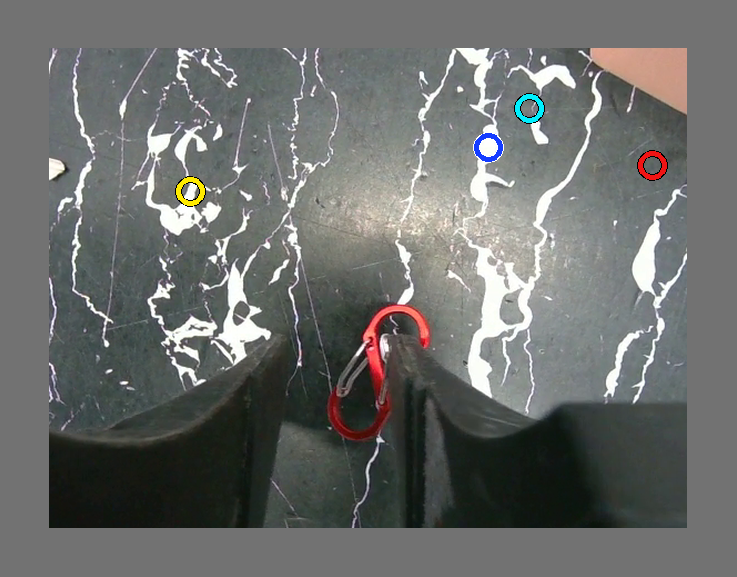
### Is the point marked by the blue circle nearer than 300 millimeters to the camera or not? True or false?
true

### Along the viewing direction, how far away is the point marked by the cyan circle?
The camera is 165 millimeters from the point marked by the cyan circle.

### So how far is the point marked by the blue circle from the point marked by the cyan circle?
About 21 millimeters.

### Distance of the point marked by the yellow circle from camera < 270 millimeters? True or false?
true

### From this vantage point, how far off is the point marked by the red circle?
It's about 165 millimeters away.

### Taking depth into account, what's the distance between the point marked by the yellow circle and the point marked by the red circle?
About 177 millimeters apart.

